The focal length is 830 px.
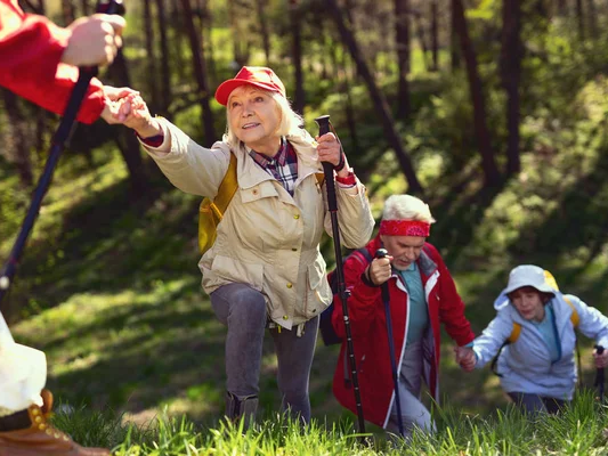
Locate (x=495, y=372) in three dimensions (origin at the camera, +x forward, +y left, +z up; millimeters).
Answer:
(6044, -1386, -1044)

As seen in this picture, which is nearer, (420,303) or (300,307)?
(300,307)

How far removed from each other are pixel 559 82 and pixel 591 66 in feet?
2.92

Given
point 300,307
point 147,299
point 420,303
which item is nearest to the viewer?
point 300,307

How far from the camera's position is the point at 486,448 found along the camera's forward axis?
12.2 ft

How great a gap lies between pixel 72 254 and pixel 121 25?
639 inches

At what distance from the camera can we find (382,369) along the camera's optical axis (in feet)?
17.8

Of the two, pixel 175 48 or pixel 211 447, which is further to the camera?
pixel 175 48

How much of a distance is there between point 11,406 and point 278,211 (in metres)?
1.73

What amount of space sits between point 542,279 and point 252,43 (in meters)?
28.6

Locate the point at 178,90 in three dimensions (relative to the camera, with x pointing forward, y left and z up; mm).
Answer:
(27511, 4146, 4541)

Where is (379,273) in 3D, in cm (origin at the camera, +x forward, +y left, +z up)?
(476, -43, -26)

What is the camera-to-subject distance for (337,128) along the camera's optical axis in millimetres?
23728

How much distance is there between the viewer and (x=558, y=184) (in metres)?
17.3

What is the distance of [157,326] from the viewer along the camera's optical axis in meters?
13.3

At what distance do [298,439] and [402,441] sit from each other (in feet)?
2.30

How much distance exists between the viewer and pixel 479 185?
17909mm

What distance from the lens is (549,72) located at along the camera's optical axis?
752 inches

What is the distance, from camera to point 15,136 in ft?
53.2

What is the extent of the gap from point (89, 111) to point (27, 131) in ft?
47.4

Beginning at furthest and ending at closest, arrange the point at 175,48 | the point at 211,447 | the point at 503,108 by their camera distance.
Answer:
the point at 175,48
the point at 503,108
the point at 211,447

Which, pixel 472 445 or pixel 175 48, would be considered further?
pixel 175 48

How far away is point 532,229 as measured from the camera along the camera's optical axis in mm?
15883
